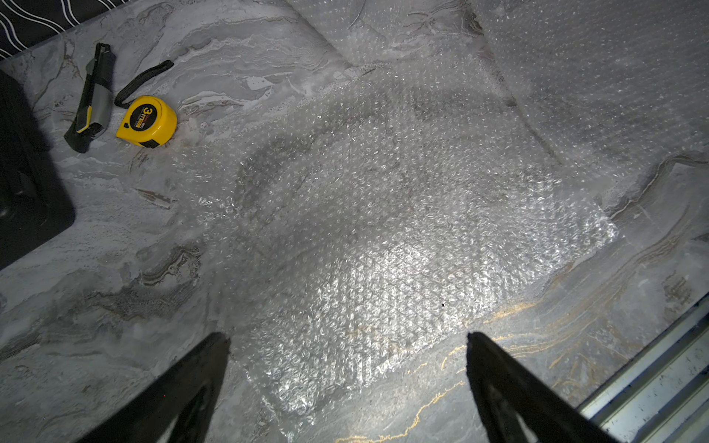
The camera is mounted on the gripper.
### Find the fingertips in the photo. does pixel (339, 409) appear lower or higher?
In the photo, pixel (339, 409) appears lower than the fingertips.

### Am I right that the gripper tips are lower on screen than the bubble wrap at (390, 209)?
Yes.

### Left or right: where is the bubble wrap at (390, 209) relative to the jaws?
It's right for the bubble wrap at (390, 209).

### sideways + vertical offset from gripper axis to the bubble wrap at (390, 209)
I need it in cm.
The gripper should go 4.7 cm right and 4.2 cm down.

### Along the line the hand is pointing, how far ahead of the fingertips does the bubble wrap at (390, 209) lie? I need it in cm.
19.8 cm from the fingertips.

